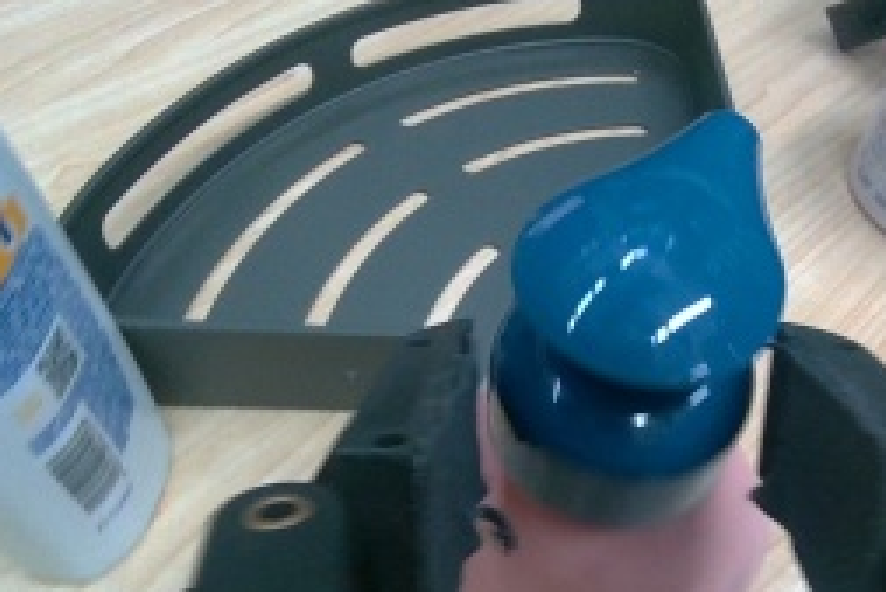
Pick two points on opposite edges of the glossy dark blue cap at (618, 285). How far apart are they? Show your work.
Actual span ≈ 3.4 cm
Edges: (511, 263), (779, 319)
Span in the image = sqrt((779 - 511)^2 + (319 - 263)^2) = 274 px
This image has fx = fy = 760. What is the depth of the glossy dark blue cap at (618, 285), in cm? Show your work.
Depth = focal length * actual span / span in the image = 760 * 3.4 / 274 = 9.4 cm
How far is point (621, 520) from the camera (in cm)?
11.5
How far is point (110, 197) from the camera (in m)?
0.249
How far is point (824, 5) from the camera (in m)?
0.436
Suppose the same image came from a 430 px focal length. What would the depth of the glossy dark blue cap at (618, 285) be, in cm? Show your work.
Depth = focal length * actual span / span in the image = 430 * 3.4 / 274 = 5.3 cm
